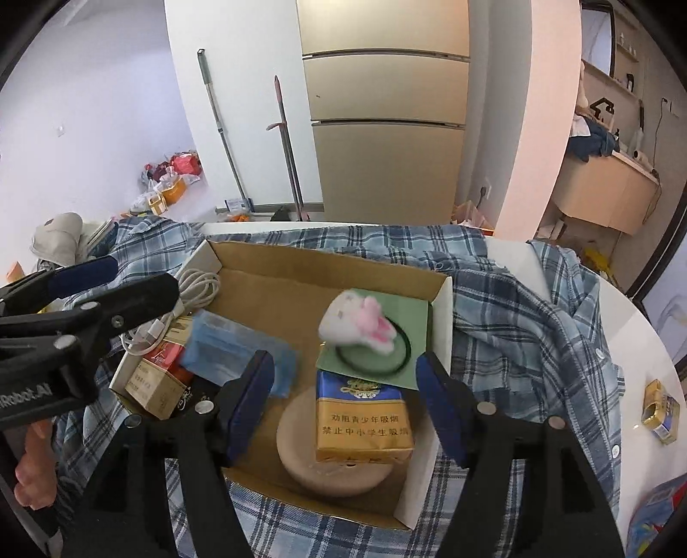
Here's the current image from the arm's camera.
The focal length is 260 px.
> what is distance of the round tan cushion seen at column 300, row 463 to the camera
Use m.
About 0.14 metres from the camera.
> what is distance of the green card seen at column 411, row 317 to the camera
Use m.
About 0.20 metres from the camera.
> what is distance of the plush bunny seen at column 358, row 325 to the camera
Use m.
About 0.16 metres from the camera.
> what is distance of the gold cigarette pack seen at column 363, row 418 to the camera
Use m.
About 0.13 metres from the camera.
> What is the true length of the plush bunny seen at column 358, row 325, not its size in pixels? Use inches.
around 2 inches
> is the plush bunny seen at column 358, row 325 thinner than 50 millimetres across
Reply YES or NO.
YES
